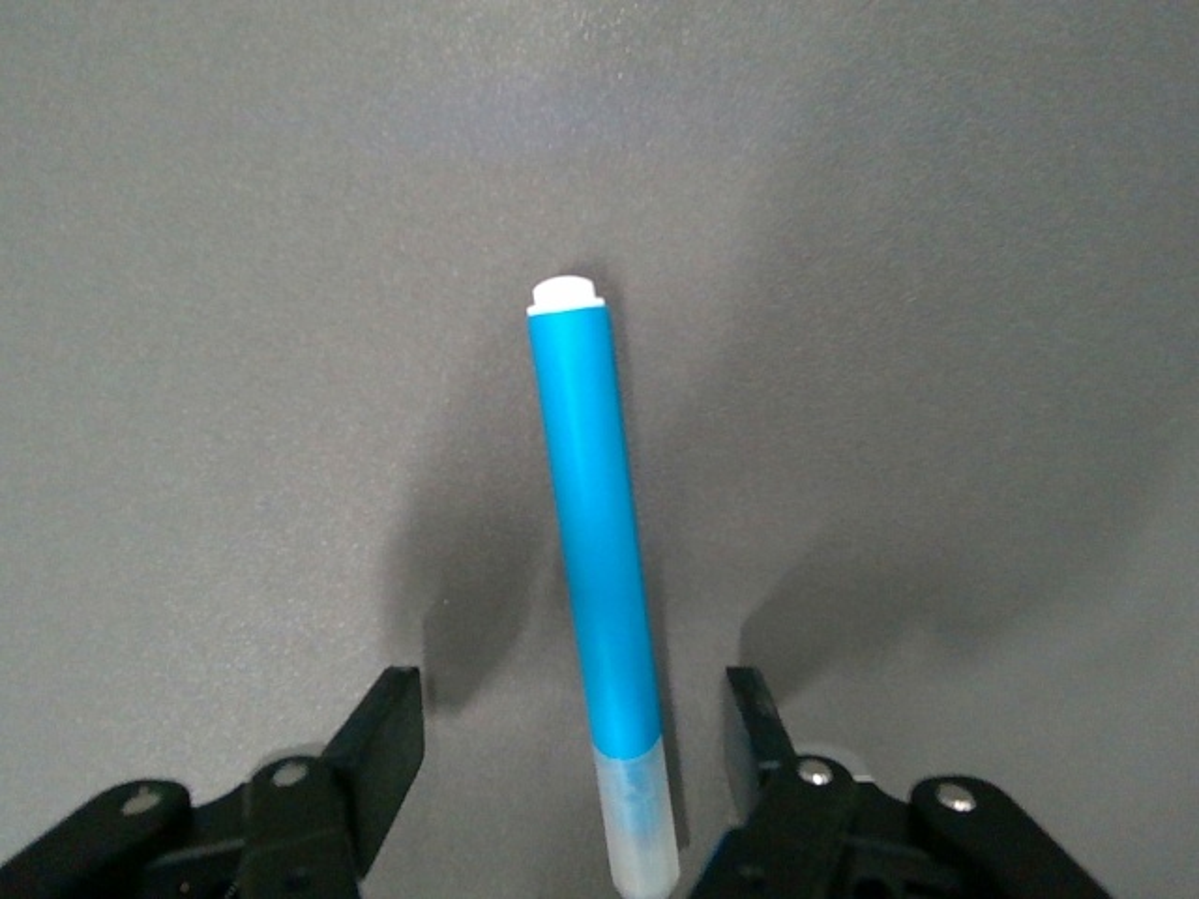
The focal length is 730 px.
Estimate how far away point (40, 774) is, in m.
0.165
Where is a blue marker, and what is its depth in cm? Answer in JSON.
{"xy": [568, 317], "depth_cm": 13.1}
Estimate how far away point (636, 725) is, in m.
0.147
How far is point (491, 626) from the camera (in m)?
0.159
